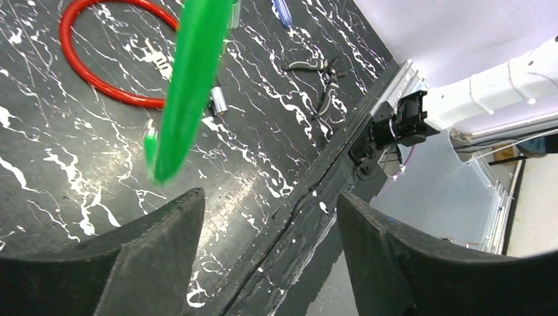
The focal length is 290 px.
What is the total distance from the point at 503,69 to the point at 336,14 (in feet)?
1.271

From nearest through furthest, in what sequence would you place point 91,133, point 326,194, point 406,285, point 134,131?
point 406,285 → point 91,133 → point 134,131 → point 326,194

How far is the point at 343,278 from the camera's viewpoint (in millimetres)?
528

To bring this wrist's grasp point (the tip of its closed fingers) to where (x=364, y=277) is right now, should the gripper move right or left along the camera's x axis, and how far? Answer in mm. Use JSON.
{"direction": "right", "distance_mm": 36}

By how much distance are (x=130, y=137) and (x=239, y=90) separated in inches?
7.71

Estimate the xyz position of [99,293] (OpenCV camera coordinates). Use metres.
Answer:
(-0.038, 0.029, 0.061)

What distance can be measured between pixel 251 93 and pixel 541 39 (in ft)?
2.060

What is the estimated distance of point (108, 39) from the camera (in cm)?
40.3

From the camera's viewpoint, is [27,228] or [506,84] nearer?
[27,228]

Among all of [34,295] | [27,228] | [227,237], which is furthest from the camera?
[227,237]

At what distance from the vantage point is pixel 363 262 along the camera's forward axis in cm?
10.6

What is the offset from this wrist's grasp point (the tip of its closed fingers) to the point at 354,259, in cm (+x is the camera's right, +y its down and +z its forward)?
(3.6, 2.3, -3.2)

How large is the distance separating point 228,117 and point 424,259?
436mm

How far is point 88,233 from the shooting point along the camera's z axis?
0.348m

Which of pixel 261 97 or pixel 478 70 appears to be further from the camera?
pixel 478 70

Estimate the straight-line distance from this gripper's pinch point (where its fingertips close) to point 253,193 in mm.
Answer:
325

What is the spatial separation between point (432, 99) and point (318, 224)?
30.4 cm

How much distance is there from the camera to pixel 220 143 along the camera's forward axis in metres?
0.459

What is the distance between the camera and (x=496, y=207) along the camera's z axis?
2.871 ft

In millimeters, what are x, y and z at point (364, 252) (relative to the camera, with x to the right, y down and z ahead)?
(33, 34, 104)

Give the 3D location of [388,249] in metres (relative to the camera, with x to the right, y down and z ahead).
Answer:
(0.034, 0.026, 0.083)

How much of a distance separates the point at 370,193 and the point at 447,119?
20.6 centimetres

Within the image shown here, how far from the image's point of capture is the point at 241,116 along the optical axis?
0.488 m

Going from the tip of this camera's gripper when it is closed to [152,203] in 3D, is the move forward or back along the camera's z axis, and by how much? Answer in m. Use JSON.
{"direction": "forward", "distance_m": 0.241}

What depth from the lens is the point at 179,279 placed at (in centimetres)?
11.1

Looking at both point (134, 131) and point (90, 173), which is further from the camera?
point (134, 131)

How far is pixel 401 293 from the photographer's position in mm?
75
